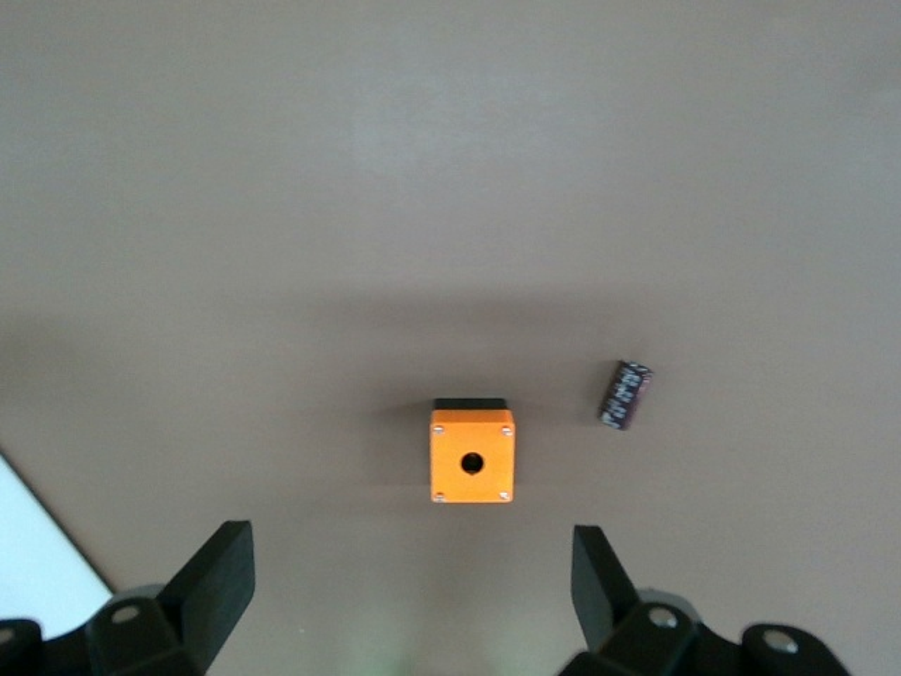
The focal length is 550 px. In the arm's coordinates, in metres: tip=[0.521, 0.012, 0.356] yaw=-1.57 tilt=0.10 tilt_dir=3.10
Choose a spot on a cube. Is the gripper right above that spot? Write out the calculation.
Cube: pixel (473, 455)
Where the gripper would land: (440, 321)
Gap right in the picture ≈ 0.029 m
Gap up in the picture ≈ -0.120 m
Picture right, in the arm's axes = (cos(yaw), sin(yaw)) = (cos(-1.57), sin(-1.57)) = (0.001, -1.000)
Picture up, in the arm's axes = (-sin(yaw), cos(yaw)) = (1.000, 0.001)
Move = gap right × picture right + gap up × picture up = 0.029 × (0.001, -1.000) + (-0.120) × (1.000, 0.001) = (-0.120, -0.029) m
Goal = tip + move = (0.521, 0.012) + (-0.120, -0.029) = (0.401, -0.017) m
Distance to move = √((-0.120)² + (-0.029)²) = 0.123 m
Lined up (within 0.02 m)? 0.123 ≥ 0.02, so no
